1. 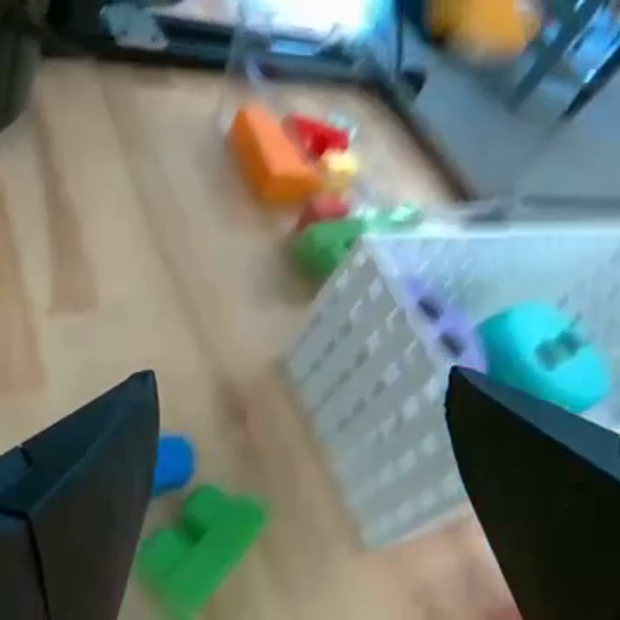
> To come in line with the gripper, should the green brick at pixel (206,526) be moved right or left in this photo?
right
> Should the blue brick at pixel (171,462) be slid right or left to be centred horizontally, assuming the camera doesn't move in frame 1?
right
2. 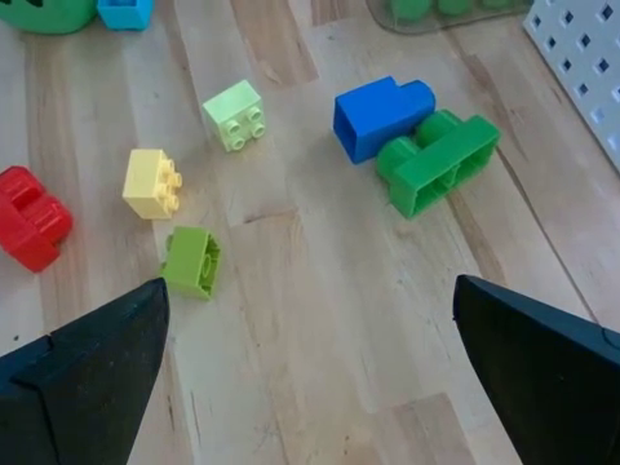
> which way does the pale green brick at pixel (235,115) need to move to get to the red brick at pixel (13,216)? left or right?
left
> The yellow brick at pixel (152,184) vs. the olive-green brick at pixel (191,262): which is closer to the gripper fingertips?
the olive-green brick
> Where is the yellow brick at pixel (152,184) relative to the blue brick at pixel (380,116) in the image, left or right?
left
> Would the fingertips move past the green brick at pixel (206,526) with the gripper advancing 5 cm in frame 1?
no
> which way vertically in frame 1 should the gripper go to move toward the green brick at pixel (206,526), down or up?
down
